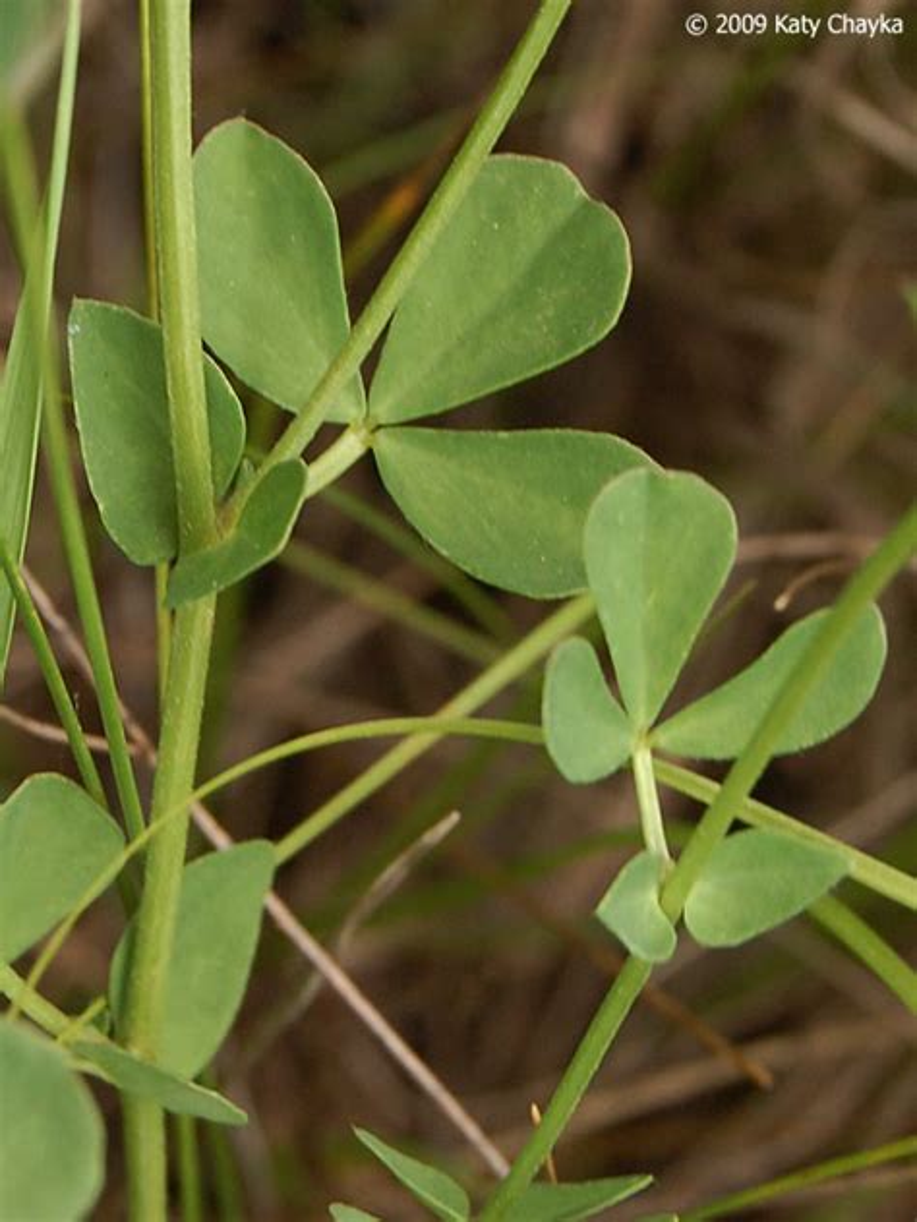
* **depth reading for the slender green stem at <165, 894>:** 11.8 cm
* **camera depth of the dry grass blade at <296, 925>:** 15.6 cm
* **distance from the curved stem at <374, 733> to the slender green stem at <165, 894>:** 1.1 cm
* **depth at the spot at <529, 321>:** 12.0 cm
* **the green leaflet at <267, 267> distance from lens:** 12.1 cm
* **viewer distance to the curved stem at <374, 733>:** 11.9 cm
